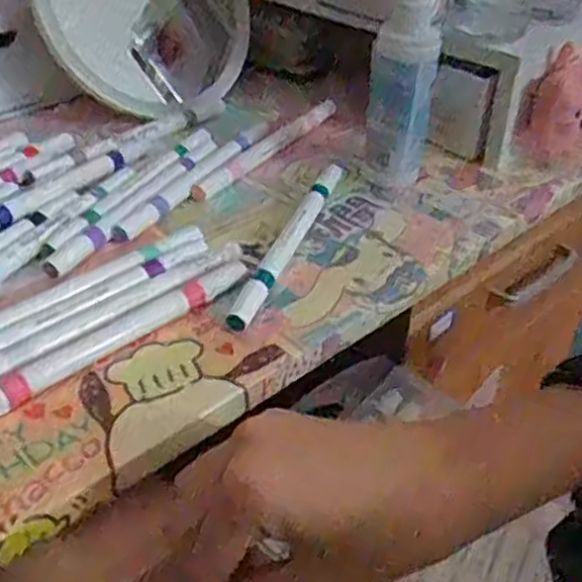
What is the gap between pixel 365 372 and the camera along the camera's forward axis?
438 mm

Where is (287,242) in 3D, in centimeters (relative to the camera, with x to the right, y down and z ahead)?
(-0.2, -2.7, 40.8)

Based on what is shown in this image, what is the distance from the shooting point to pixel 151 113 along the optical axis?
1.795ft

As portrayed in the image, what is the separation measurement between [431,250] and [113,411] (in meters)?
0.201

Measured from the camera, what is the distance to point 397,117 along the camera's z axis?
455mm

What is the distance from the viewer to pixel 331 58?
1.911ft

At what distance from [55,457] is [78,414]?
24 mm

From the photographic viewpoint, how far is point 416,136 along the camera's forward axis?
0.468m

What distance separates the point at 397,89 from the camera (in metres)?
0.438

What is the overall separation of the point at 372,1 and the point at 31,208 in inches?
10.34

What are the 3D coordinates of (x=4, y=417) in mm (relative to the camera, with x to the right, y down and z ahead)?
(-122, 54, 308)

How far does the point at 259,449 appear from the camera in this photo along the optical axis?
24.8 centimetres

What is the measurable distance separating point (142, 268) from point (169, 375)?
72 millimetres

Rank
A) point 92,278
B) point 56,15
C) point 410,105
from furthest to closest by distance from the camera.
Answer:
point 56,15, point 410,105, point 92,278

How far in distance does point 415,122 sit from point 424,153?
3.3 cm

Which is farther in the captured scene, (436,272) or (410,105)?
(410,105)

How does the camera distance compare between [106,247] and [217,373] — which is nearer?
[217,373]

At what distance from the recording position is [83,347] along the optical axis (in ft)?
1.105

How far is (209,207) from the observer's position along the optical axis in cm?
44.5

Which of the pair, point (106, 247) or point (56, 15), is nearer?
point (106, 247)

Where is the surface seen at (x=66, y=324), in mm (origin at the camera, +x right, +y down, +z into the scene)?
(-106, 16, 342)

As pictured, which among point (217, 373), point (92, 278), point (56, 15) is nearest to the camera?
point (217, 373)

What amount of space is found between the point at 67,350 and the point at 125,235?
0.098 metres
